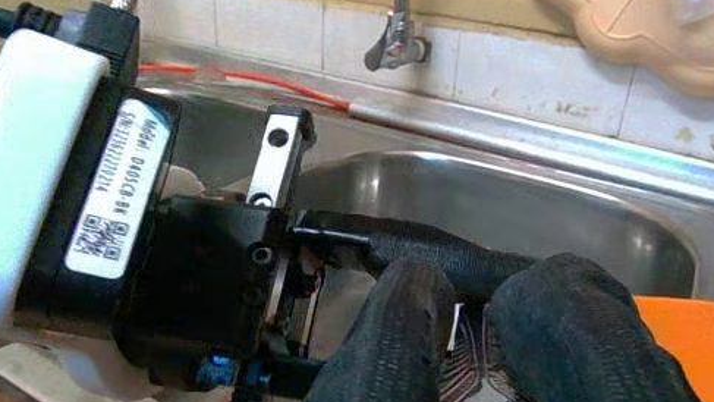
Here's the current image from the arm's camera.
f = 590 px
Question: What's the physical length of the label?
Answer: 3.1 cm.

